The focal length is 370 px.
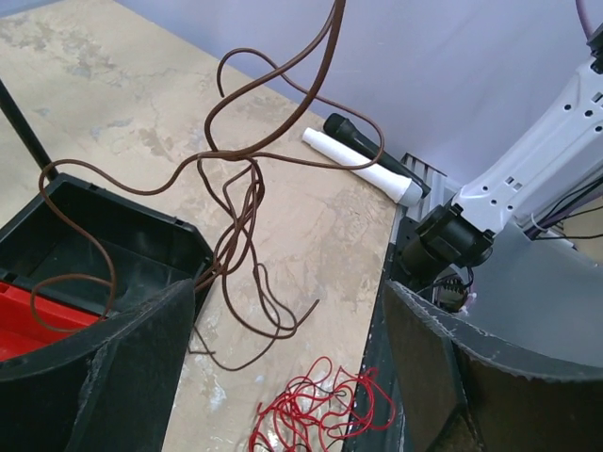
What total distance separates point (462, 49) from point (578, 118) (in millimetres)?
325

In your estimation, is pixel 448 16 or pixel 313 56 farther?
pixel 313 56

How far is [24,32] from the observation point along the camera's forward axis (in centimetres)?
56.5

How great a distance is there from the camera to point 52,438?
6.4cm

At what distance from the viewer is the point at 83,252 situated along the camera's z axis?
395 millimetres

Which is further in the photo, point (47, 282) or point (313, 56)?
point (313, 56)

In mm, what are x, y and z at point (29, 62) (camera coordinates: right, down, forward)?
(-407, -244, 533)

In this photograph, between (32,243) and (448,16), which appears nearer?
(32,243)

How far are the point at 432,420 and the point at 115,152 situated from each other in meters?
0.520

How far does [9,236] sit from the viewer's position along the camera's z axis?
306mm

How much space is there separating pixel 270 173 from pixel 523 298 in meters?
0.477

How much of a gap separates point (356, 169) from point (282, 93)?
0.238 meters

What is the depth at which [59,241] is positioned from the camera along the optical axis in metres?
0.382

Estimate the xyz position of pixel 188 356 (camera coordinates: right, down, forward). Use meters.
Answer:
(-0.122, 0.131, 0.376)

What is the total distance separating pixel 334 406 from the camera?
401 mm

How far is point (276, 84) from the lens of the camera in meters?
0.737

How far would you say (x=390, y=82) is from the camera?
0.681 m
